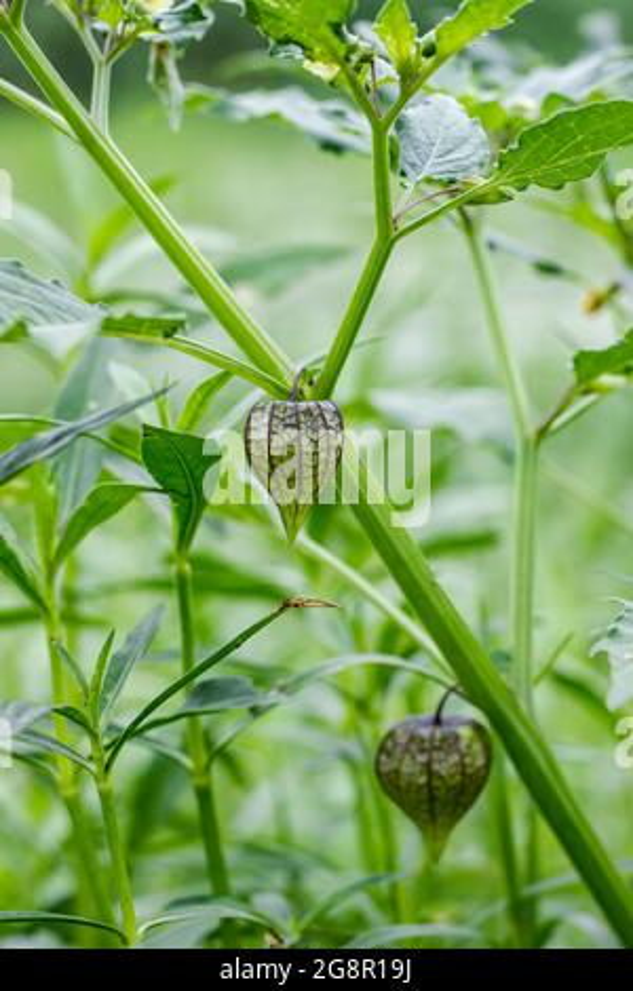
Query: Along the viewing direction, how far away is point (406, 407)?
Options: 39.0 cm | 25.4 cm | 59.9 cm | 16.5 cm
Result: 59.9 cm
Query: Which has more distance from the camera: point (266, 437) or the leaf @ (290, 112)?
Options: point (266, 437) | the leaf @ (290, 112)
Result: the leaf @ (290, 112)
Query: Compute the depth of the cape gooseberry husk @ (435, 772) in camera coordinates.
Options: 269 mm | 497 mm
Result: 497 mm
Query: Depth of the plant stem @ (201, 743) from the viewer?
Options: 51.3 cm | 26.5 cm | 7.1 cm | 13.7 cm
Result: 51.3 cm
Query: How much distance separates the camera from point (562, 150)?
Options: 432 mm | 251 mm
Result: 432 mm
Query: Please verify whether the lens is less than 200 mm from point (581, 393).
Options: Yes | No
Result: No
